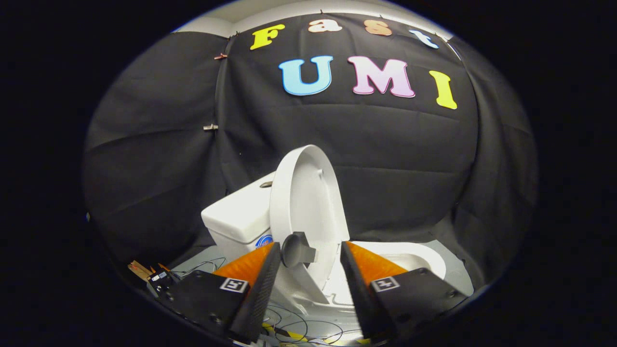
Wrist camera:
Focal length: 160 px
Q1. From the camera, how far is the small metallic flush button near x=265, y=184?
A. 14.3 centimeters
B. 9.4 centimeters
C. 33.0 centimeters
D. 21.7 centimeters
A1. C. 33.0 centimeters

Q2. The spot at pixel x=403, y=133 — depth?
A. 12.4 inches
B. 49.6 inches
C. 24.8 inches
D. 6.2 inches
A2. C. 24.8 inches

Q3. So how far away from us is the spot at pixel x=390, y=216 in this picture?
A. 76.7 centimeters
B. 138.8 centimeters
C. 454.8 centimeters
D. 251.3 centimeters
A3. A. 76.7 centimeters

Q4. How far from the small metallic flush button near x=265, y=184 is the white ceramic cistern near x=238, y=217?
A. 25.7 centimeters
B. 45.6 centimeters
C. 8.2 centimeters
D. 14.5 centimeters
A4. D. 14.5 centimeters

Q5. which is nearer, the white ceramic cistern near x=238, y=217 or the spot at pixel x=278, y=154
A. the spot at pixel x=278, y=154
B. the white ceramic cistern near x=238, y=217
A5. B. the white ceramic cistern near x=238, y=217

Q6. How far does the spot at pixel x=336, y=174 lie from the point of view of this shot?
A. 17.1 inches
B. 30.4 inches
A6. B. 30.4 inches

